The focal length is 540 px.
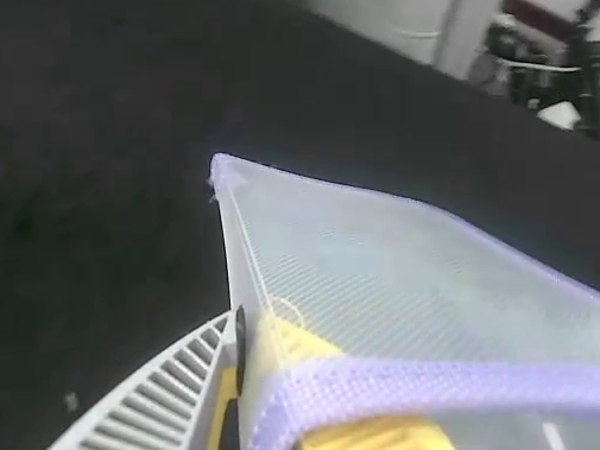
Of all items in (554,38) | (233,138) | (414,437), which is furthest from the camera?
(554,38)

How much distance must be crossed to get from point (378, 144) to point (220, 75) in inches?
4.64

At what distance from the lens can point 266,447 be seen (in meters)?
0.090

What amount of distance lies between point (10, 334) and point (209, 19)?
0.805 feet

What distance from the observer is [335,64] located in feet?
1.306

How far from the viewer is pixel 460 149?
393 mm

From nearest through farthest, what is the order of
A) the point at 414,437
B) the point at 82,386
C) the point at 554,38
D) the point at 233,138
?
the point at 414,437 → the point at 82,386 → the point at 233,138 → the point at 554,38

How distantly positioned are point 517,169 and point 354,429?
354 mm

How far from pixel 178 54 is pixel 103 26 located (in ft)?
0.166

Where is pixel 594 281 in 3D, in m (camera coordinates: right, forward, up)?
(0.202, 0.371, -0.039)

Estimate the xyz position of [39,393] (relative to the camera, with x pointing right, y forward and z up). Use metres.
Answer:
(-0.124, 0.259, -0.080)

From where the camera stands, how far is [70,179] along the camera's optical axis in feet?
1.011

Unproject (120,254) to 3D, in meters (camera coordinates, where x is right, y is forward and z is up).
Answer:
(-0.098, 0.297, -0.016)

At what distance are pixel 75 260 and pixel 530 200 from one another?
11.97 inches

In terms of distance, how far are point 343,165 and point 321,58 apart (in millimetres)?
91

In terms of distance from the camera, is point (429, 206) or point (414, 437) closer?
point (414, 437)

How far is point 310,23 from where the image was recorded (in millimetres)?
410

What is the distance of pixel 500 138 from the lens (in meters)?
0.407

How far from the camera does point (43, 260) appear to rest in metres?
0.285

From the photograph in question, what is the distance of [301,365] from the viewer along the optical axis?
0.097m

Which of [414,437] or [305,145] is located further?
[305,145]

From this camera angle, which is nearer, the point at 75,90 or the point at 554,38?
the point at 75,90

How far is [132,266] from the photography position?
0.296 meters
